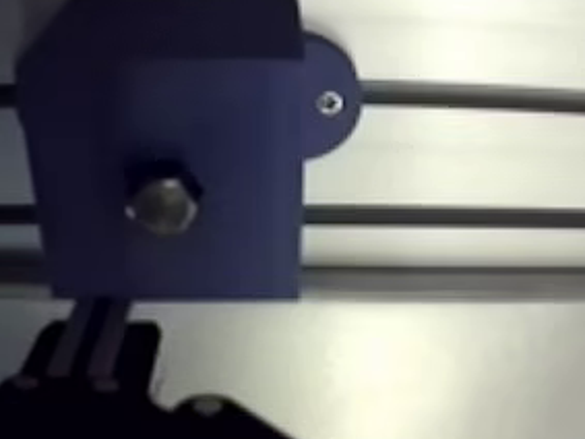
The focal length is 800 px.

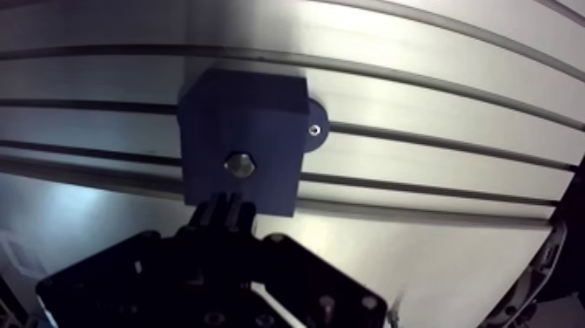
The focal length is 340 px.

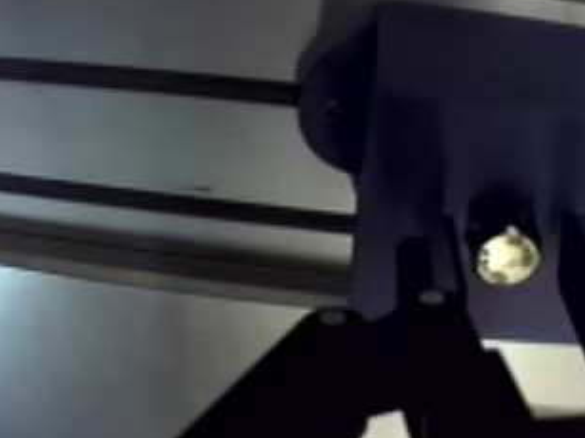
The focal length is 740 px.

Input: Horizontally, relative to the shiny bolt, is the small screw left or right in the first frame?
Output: right
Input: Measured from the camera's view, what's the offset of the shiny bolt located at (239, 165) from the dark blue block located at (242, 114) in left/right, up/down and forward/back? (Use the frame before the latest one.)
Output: 0.4 centimetres left, 2.8 centimetres down, 1.6 centimetres forward
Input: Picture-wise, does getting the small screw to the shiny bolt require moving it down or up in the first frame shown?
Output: down
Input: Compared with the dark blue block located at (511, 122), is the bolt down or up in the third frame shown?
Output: down
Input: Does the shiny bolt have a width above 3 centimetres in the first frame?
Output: no
